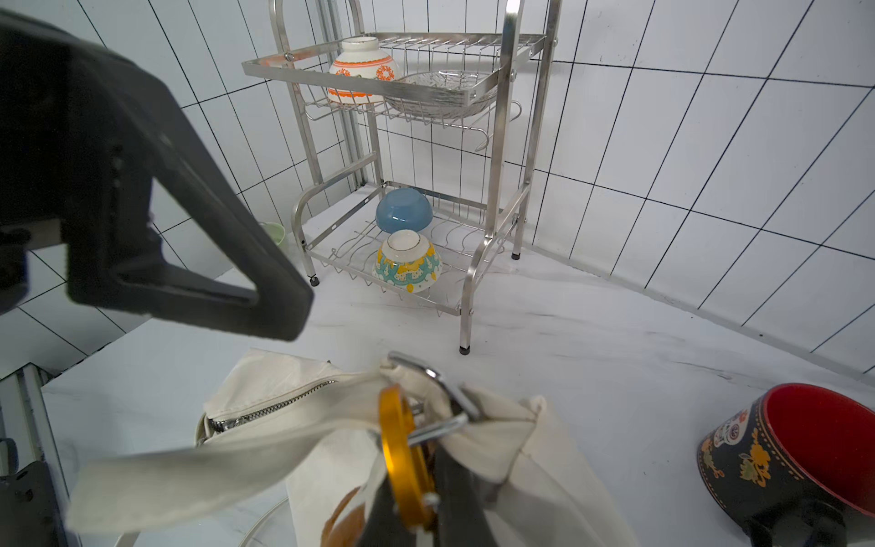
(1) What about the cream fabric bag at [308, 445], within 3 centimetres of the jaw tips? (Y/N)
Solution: N
